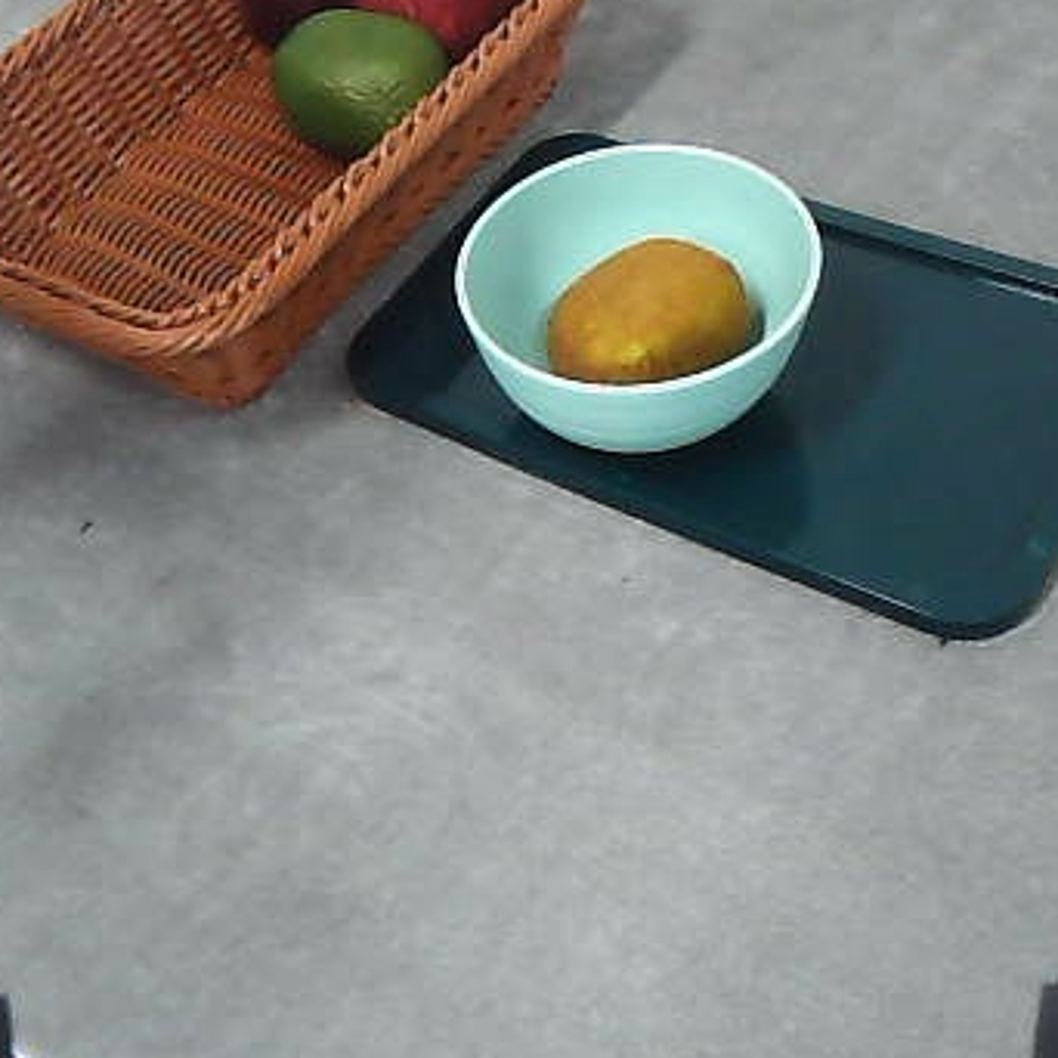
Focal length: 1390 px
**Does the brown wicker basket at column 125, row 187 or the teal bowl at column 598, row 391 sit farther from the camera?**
It would be the brown wicker basket.

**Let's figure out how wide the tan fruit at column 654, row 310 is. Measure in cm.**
Just about 6.7 cm.

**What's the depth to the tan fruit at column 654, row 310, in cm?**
Around 46.2 cm.

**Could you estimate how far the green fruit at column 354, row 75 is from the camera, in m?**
It's 0.540 m away.

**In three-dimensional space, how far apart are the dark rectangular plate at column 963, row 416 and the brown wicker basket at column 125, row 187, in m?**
Somewhere around 0.360 m.

